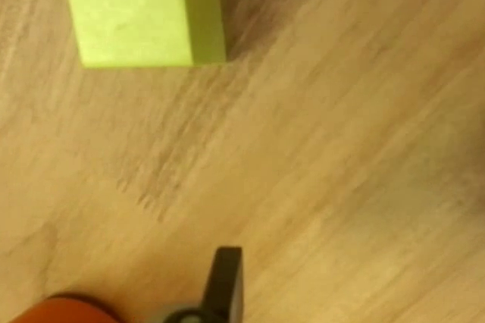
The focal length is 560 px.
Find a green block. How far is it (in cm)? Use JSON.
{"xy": [144, 0], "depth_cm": 14.6}
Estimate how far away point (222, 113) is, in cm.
18.7
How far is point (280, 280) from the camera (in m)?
0.211
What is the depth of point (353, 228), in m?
0.195
